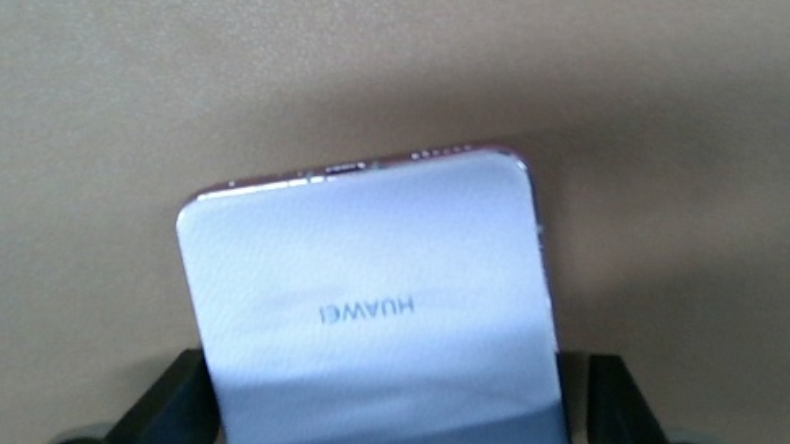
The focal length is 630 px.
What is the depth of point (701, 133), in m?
0.14
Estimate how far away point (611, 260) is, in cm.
14.8
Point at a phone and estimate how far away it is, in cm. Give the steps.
Location: (371, 299)
Edge pixels: (213, 380), (554, 328)
Apparent span = sqrt((554 - 213)^2 + (380 - 328)^2) = 345 px
Actual span ≈ 7.0 cm
Depth = focal length * actual span / apparent span = 630 * 7.0 / 345 = 12.8 cm
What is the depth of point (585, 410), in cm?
15.0
